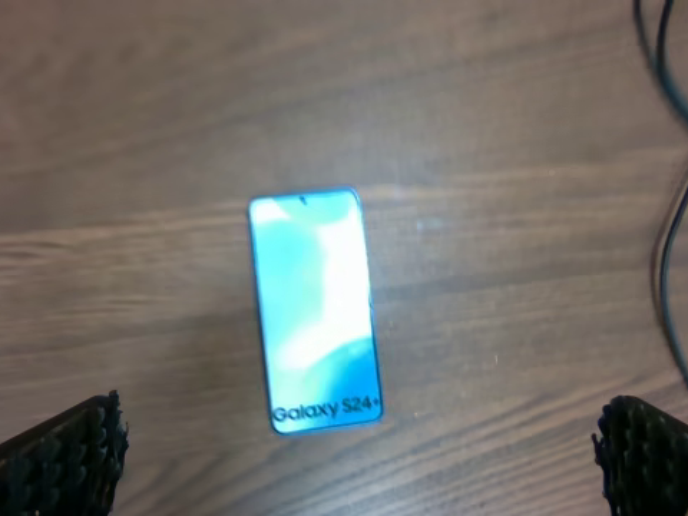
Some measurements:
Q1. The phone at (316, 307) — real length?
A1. My estimate is 15.8 centimetres.

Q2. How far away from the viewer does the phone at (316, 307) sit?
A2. Around 31.2 centimetres.

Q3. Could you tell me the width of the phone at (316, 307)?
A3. 7.5 centimetres wide.

